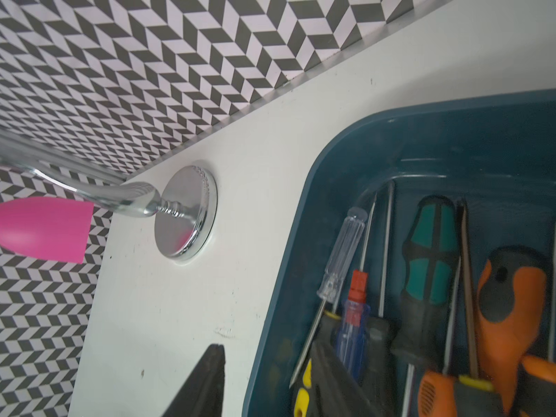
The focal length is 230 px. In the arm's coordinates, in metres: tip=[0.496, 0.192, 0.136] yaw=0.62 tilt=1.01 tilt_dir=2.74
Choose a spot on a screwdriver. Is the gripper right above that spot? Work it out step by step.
Screwdriver: pixel (431, 242)
Going straight down, the gripper lands at: (348, 332)
Error right in the picture ~ 0.059 m
Error up in the picture ~ 0.051 m
Picture right, in the arm's axes = (cos(yaw), sin(yaw)) = (cos(0.62), sin(0.62)) = (0.814, 0.581)
Picture up, in the arm's axes = (-sin(yaw), cos(yaw)) = (-0.581, 0.814)
Move = error right * picture right + error up * picture up = 0.059 * (0.814, 0.581) + 0.051 * (-0.581, 0.814) = (0.018, 0.076) m
New position = tip + move = (0.496, 0.192) + (0.018, 0.076) = (0.514, 0.268) m
Distance to move = sqrt(0.018**2 + 0.076**2) = 0.078 m
Lined up (within 0.02 m)? 0.078 >= 0.02, so no
